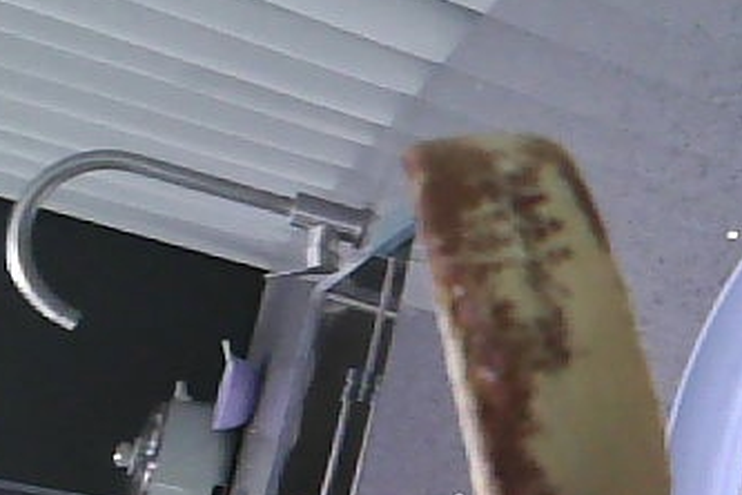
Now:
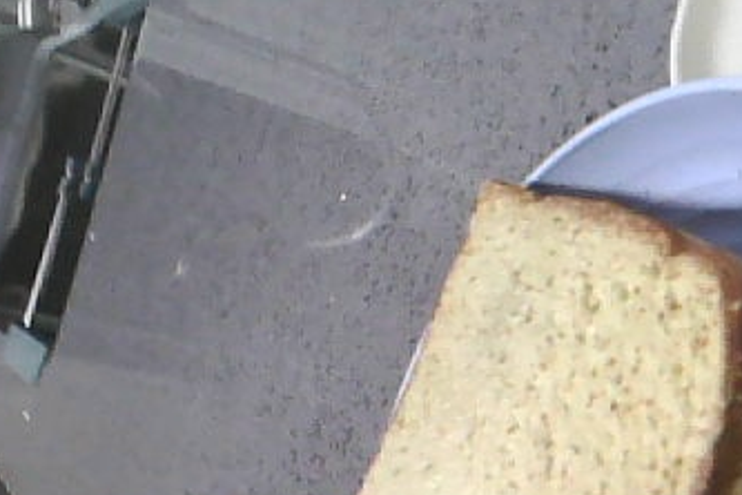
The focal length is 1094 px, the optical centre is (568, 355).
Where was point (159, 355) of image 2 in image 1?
[450, 491]
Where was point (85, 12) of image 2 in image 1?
[359, 250]
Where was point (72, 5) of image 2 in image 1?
[348, 247]
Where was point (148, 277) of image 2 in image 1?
[434, 436]
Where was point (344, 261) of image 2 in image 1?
hidden
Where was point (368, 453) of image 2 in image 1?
out of view
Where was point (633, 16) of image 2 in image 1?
out of view
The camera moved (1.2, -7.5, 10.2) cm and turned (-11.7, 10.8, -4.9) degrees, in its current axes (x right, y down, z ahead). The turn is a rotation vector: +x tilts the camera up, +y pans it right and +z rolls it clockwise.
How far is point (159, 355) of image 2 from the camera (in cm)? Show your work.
In image 1: (450, 491)
Lens distortion: small
With the camera's turn undone = (450, 491) rotated by (11.7, -10.8, 4.9) degrees = (233, 247)
Shift in y = 247 - 355 = -108 px
Pixels from centre = 247 - 355 = -108 px
Depth = (focal length · move down - pixels from centre · move ahead) / shift = (1094 · (-7.5) - (-108) · 10.2) / (-108) = (-8205 - (-1101.6)) / (-108) = -7103.4 / (-108) = 65.8 cm
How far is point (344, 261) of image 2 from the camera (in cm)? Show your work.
In image 1: hidden, so can't triangulate
Depth by eye ≈ 46.9 cm
